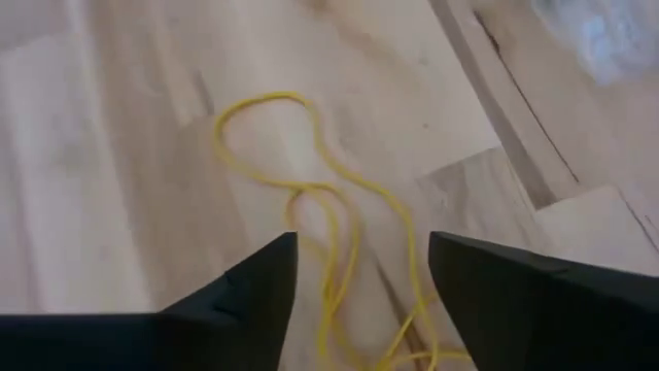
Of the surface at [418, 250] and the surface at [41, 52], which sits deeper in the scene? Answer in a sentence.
The surface at [41, 52] is the more distant one.
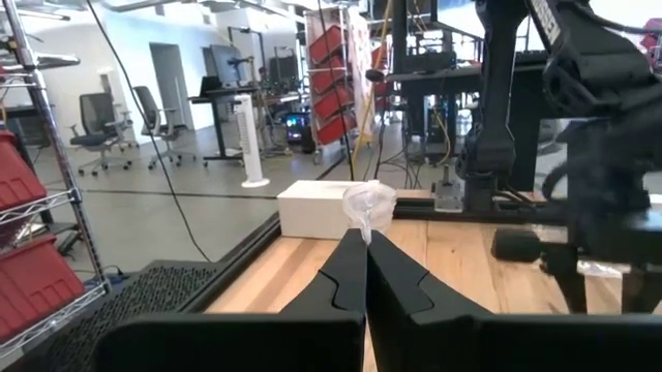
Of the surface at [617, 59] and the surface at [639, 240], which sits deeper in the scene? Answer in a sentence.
The surface at [617, 59] is the more distant one.
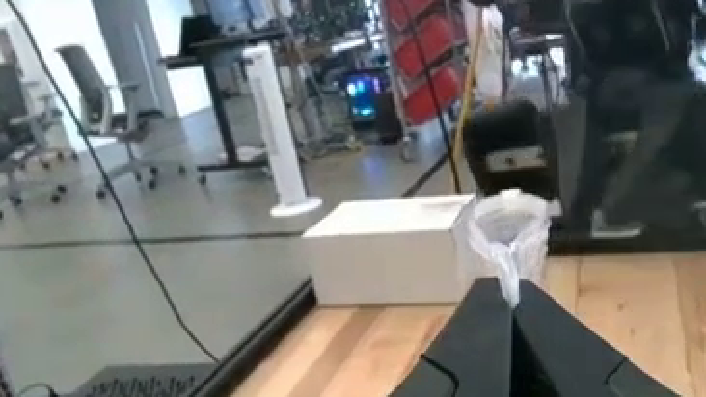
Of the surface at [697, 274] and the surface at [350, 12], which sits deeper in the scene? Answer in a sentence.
The surface at [350, 12] is the more distant one.
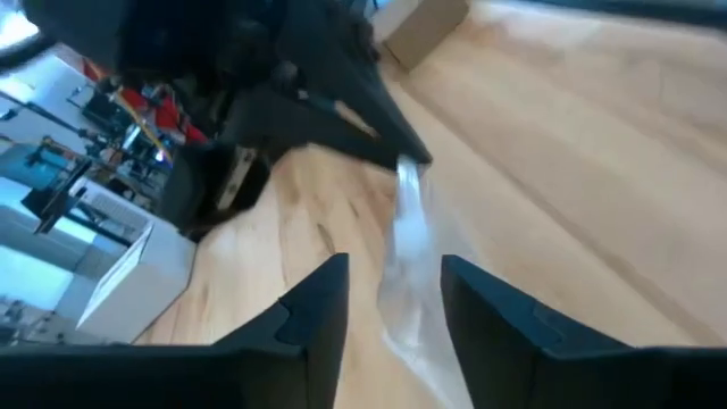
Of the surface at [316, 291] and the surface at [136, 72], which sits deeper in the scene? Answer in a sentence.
The surface at [136, 72] is the more distant one.
